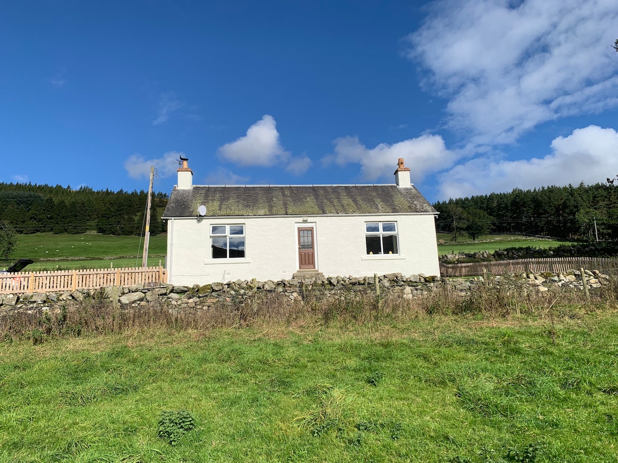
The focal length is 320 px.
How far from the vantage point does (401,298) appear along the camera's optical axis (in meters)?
10.2

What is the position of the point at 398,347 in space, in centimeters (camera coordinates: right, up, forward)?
(184, -238, 666)

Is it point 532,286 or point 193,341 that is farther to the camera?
point 532,286

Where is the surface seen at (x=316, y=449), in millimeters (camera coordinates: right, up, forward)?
(77, -2255, 3350)

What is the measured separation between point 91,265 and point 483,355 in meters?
36.0

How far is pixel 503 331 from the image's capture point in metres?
7.37

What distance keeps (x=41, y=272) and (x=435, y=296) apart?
15.6 m

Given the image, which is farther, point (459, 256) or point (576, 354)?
point (459, 256)

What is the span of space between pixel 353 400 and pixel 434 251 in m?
14.5

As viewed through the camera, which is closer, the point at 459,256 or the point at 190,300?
the point at 190,300

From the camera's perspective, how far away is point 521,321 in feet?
27.4

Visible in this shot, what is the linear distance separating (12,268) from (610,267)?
32484 mm

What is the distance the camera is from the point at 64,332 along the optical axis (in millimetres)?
8211

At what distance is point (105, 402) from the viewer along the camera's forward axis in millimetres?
4629

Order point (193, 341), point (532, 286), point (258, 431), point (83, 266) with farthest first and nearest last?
point (83, 266), point (532, 286), point (193, 341), point (258, 431)

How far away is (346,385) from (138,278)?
12.6 m

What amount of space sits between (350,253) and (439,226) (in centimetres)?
6515

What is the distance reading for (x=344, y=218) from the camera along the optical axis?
17250 millimetres

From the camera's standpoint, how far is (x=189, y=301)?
41.7 feet

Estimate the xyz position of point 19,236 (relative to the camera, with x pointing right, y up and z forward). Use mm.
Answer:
(-54225, -1012, 60781)

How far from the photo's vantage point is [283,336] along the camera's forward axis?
26.0 feet

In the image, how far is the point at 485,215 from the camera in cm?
5838

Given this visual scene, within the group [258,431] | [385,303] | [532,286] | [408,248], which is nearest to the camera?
[258,431]
